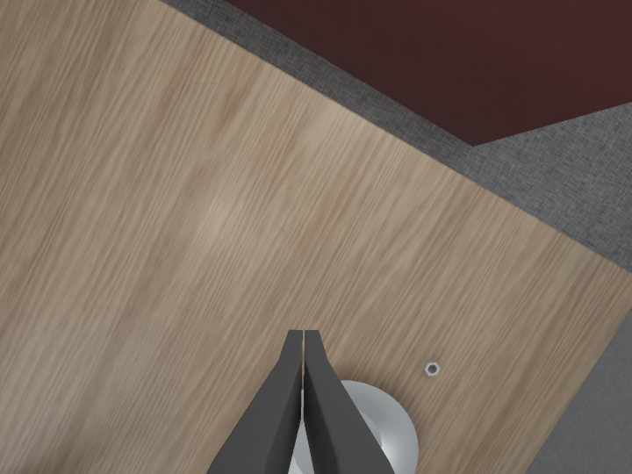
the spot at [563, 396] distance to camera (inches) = 16.2
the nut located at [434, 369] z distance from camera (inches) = 15.6
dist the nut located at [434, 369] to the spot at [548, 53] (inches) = 21.9
